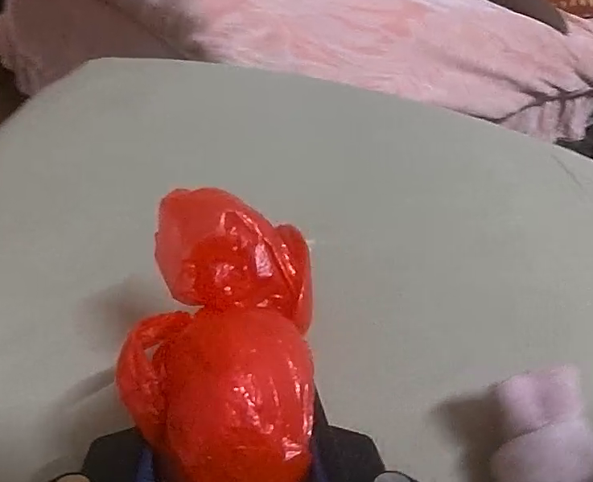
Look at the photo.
Farther one, the spot at pixel (511, 2) or the spot at pixel (555, 225)?
the spot at pixel (511, 2)
Farther one, the spot at pixel (153, 471) or the spot at pixel (220, 216)?
the spot at pixel (220, 216)
Farther one, the spot at pixel (405, 418) or the spot at pixel (560, 327)?
the spot at pixel (560, 327)
